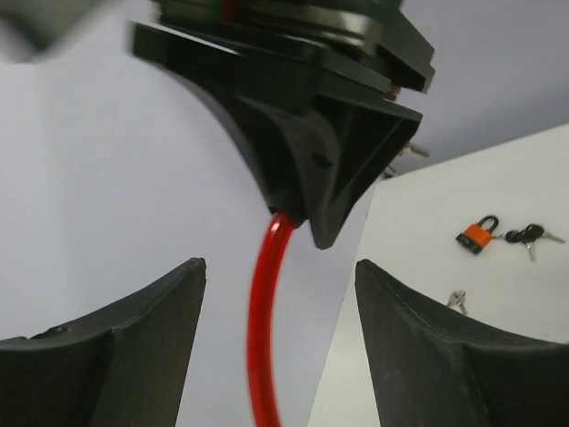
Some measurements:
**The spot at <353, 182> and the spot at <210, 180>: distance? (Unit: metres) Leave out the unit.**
0.523

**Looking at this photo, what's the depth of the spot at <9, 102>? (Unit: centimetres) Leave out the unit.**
50.0

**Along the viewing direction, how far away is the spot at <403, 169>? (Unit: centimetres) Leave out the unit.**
90.2

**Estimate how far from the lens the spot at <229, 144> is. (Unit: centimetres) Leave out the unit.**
69.8

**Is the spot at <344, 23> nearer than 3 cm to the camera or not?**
No.

